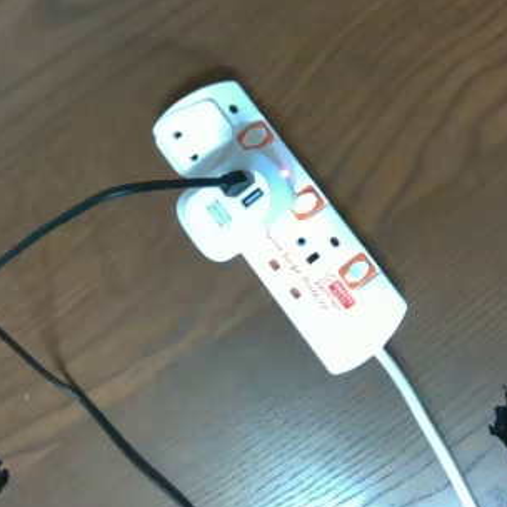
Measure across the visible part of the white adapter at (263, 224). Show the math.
Physical size ≈ 20.6 cm
Endpoints: (172, 107), (368, 358)
Size in pixels = √((368 − 172)² + (358 − 107)²) = 318 px
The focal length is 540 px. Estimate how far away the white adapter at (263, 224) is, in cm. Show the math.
Depth = focal length × physical size / size in pixels = 540 × 20.6 / 318 = 35.0 cm
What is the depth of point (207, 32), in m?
0.385
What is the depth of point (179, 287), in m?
0.387
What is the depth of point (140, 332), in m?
0.392
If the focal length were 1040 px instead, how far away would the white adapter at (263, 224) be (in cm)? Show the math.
Depth = focal length × physical size / size in pixels = 1040 × 20.6 / 318 = 67.4 cm
